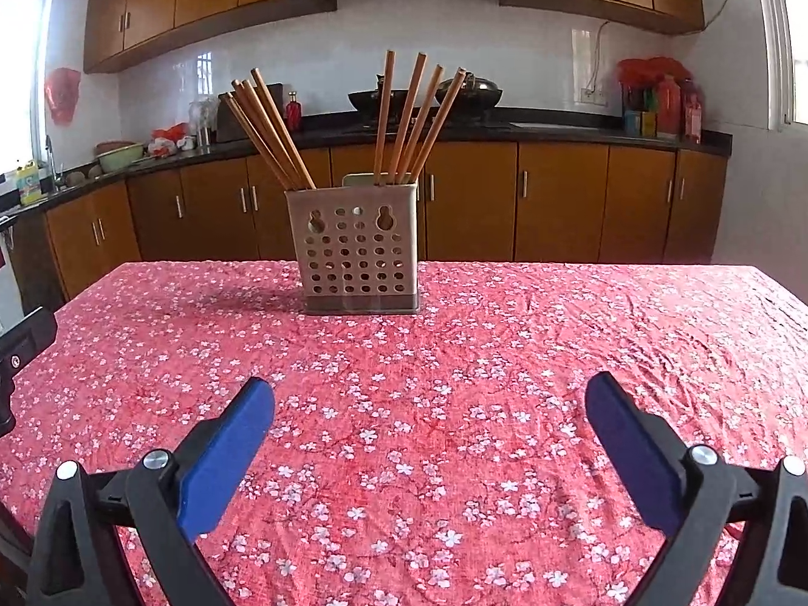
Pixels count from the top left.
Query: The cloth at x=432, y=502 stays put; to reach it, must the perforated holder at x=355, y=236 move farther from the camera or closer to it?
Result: Closer
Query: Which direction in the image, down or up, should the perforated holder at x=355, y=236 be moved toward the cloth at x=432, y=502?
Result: Down
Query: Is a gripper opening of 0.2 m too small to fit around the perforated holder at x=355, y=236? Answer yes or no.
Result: No
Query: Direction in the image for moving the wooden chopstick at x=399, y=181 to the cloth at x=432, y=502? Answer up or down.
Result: Down
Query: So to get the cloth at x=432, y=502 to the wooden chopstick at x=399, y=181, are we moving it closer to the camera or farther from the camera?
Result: Farther
